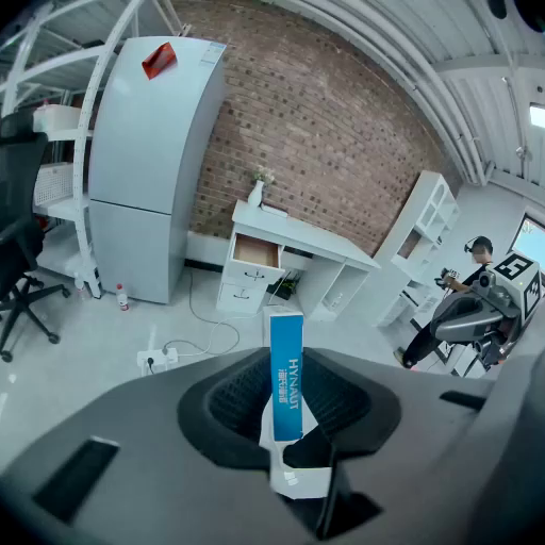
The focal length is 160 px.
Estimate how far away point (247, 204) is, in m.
1.282
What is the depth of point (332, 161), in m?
1.360
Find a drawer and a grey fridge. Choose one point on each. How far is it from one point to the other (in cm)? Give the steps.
Drawer: at (235, 298), depth ≈ 126.1 cm
Grey fridge: at (160, 165), depth ≈ 57.4 cm
Gap across the image ≈ 76.2 cm
Depth gap = 126.1 - 57.4 = 68.7 cm
Total distance = sqrt(gap across the image^2 + depth gap^2) = sqrt(76.2^2 + 68.7^2) = 102.6 cm
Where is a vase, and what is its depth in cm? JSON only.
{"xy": [257, 196], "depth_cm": 129.1}
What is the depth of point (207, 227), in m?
1.431
